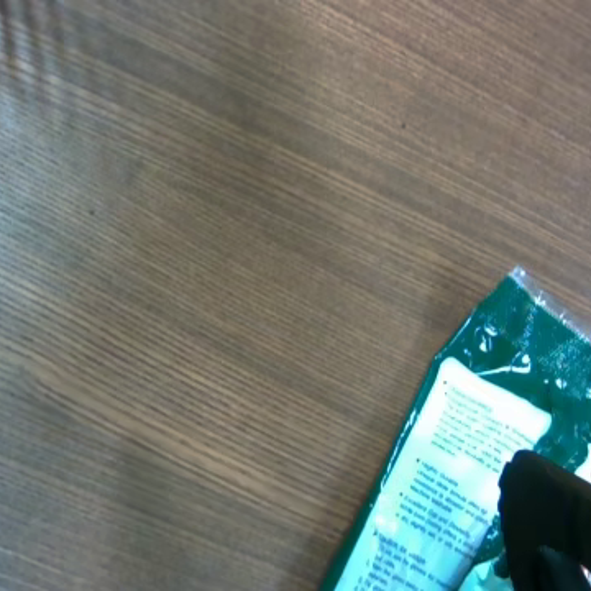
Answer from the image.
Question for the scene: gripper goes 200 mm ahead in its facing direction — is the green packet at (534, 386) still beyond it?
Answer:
no
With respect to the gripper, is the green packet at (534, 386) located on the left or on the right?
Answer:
Right, I think.
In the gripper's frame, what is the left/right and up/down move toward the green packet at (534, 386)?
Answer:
Move 134 mm right and 63 mm down.
